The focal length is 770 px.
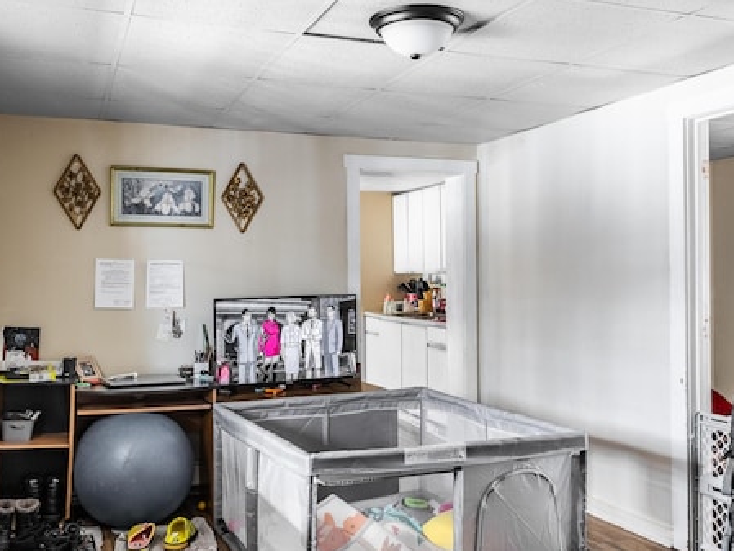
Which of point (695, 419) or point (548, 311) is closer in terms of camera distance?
point (695, 419)

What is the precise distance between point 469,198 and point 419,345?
6.28 ft

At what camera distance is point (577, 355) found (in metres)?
4.45

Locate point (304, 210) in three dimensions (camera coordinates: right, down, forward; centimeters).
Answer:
(-40, -42, 495)

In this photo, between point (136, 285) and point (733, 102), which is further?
point (136, 285)

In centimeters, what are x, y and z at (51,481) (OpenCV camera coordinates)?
(-173, 113, 411)

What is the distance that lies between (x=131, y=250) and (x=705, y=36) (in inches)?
126

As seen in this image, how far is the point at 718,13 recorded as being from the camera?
2.83m

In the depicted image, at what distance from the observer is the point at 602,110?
4270mm

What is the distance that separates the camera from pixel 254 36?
2989 mm

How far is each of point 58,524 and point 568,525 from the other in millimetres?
2593

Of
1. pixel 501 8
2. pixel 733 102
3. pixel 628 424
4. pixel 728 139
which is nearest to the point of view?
pixel 501 8

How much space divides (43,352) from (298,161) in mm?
1938

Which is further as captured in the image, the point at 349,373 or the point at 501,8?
the point at 349,373

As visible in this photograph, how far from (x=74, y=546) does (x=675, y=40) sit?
333 cm

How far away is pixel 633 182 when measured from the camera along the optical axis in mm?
4070

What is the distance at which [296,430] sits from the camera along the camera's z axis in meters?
4.13

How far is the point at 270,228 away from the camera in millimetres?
4861

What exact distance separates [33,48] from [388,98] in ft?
5.74

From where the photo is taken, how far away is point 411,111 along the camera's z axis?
4.34m

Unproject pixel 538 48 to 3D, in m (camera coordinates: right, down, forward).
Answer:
(0.70, -0.93, 3.19)

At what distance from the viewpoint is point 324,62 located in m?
3.37

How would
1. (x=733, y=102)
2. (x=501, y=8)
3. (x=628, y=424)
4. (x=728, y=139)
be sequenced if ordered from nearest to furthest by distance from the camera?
(x=501, y=8), (x=733, y=102), (x=628, y=424), (x=728, y=139)
